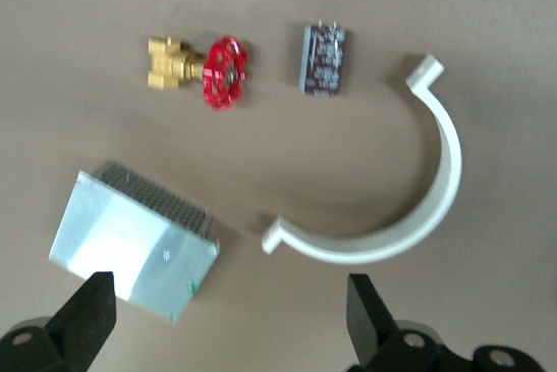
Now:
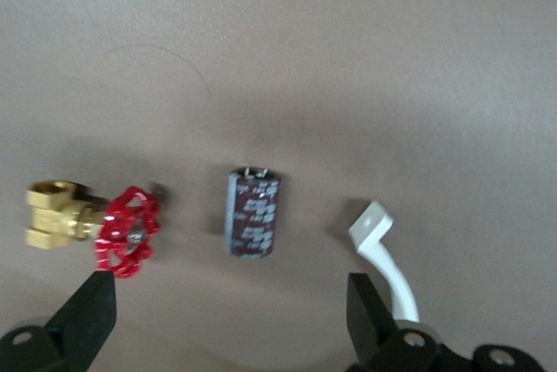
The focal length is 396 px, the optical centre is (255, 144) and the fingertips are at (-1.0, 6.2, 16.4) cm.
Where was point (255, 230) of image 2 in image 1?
[325, 71]
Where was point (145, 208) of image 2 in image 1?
[236, 54]
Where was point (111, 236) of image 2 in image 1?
[213, 71]
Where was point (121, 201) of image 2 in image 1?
[219, 46]
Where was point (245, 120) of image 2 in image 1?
out of view
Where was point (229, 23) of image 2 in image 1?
out of view
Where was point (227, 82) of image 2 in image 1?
out of view
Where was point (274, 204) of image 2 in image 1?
[341, 51]
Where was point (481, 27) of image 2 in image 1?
out of view
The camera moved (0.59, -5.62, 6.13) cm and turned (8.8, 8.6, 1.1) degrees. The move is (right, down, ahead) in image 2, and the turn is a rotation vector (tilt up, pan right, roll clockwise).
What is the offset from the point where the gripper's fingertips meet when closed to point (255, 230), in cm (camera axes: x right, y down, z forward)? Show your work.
In image 1: (325, 71)
Lens distortion: small
With the camera's turn undone = (325, 71) rotated by (-8.8, -8.6, -1.1) degrees = (263, 133)
Parallax in y = 133 − 230 = -97 px
Pixels from centre = 133 − 144 = -11 px
Depth = (focal length × move down − pixels from centre × move ahead) ÷ parallax = (396 × (-5.62) − (-11) × 6.13) ÷ (-97) = (-2225.52 − (-67.43)) ÷ (-97) = -2158.09 ÷ (-97) = 22.2 cm
Right of the camera = (x − centre x) × depth ÷ focal length = (255 − 255) × 22.2 ÷ 396 = 0.0 cm
Down from the camera = (y − centre y) × depth ÷ focal length = (230 − 144) × 22.2 ÷ 396 = 4.8 cm
From the fingertips = (right, down, depth) − fingertips = (0.0, 4.8, 22.2) − (-1.0, 6.2, 16.4) = (1.0, -1.4, 5.8) cm
If I closed now, would that point be between the fingertips? no
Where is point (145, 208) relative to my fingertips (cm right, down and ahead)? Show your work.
In image 1: (236, 54)
Lens distortion: small
With the camera's turn undone = (236, 54) rotated by (-8.8, -8.6, -1.1) degrees = (175, 116)
Parallax in y = 116 − 208 = -92 px
Pixels from centre = 116 − 144 = -28 px
Depth = (focal length × move down − pixels from centre × move ahead) ÷ parallax = (396 × (-5.62) − (-28) × 6.13) ÷ (-92) = (-2225.52 − (-171.64)) ÷ (-92) = -2053.88 ÷ (-92) = 22.3 cm
Right of the camera = (x − centre x) × depth ÷ focal length = (145 − 255) × 22.3 ÷ 396 = -6.2 cm
Down from the camera = (y − centre y) × depth ÷ focal length = (208 − 144) × 22.3 ÷ 396 = 3.6 cm
From the fingertips = (right, down, depth) − fingertips = (-6.2, 3.6, 22.3) − (-1.0, 6.2, 16.4) = (-5.2, -2.6, 5.9) cm
If I closed now, would that point be between the fingertips? no
